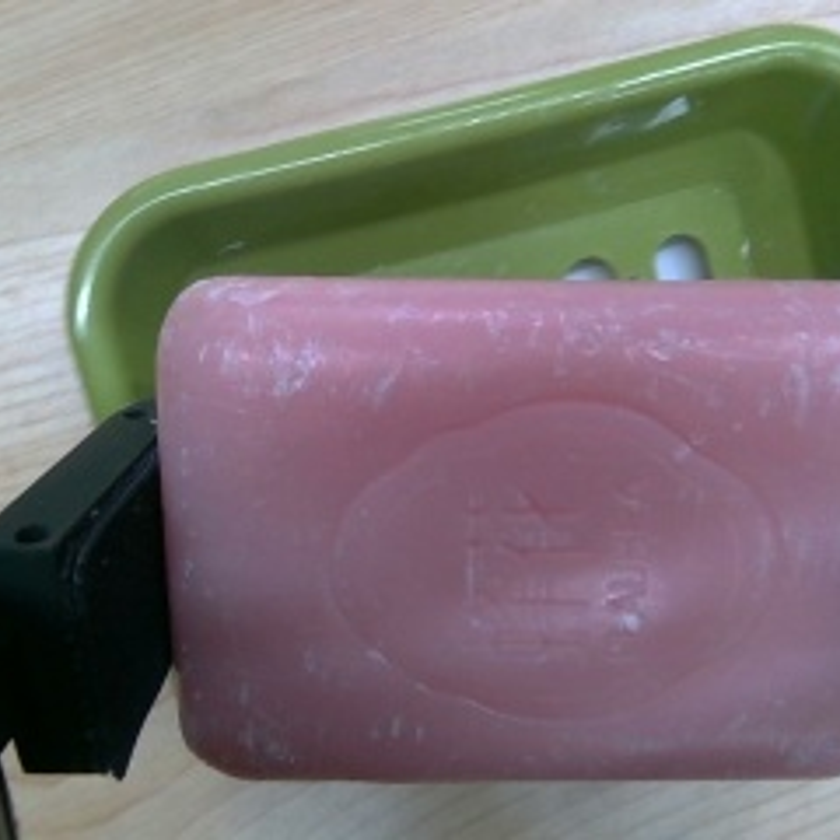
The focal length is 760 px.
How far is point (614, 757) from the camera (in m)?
0.078
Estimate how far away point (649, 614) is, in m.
0.075
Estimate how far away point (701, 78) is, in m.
0.110
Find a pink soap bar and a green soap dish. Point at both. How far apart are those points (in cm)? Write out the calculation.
Pink soap bar: pixel (547, 498), depth ≈ 7.3 cm
Green soap dish: pixel (733, 141), depth ≈ 13.1 cm
Offset in the image plane ≈ 6.9 cm
Depth offset = 13.1 − 7.3 = 5.8 cm
Total distance = √(offset in the image plane² + depth offset²) = √(6.9² + 5.8²) = 9.0 cm
